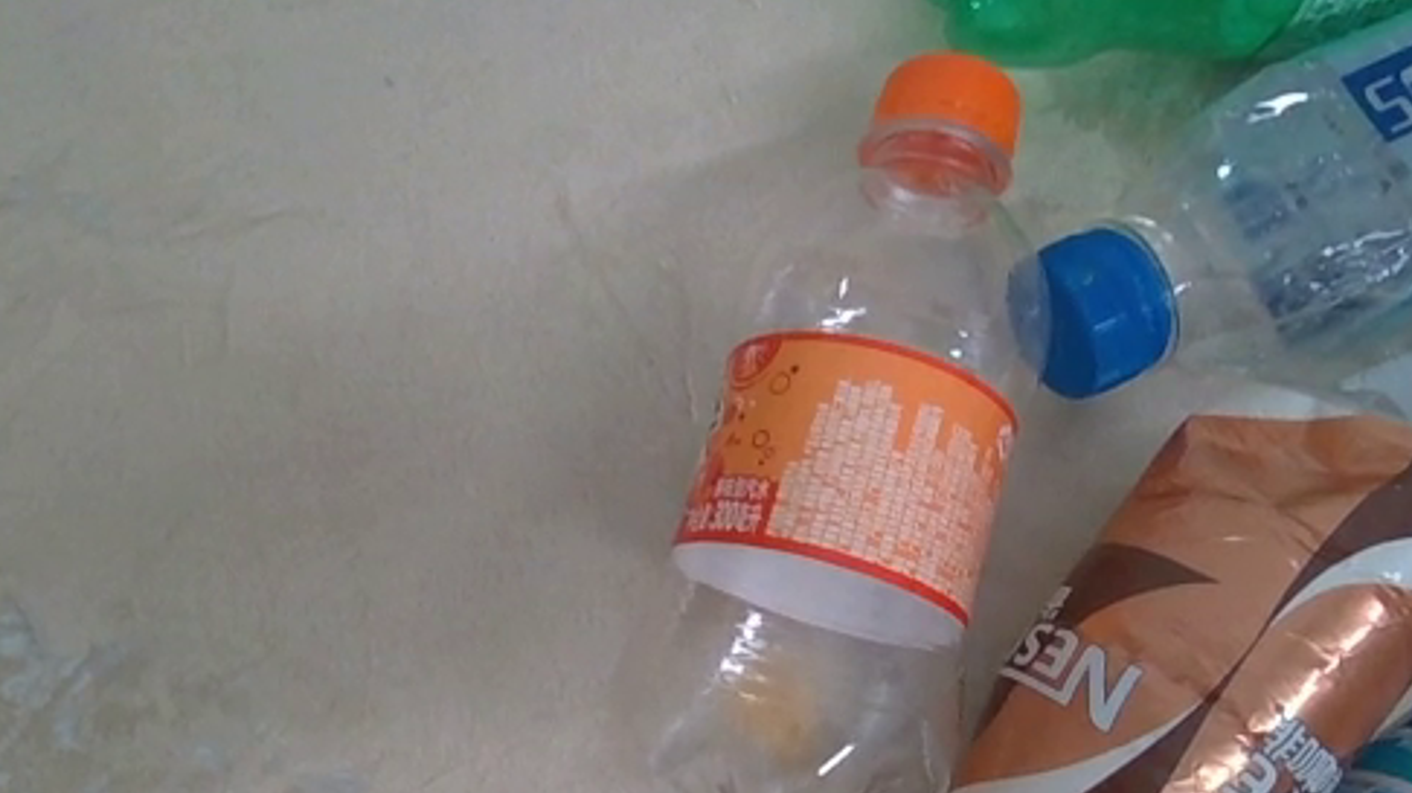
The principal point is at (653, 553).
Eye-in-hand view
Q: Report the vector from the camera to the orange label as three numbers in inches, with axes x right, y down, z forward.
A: [1.4, -0.7, 7.6]
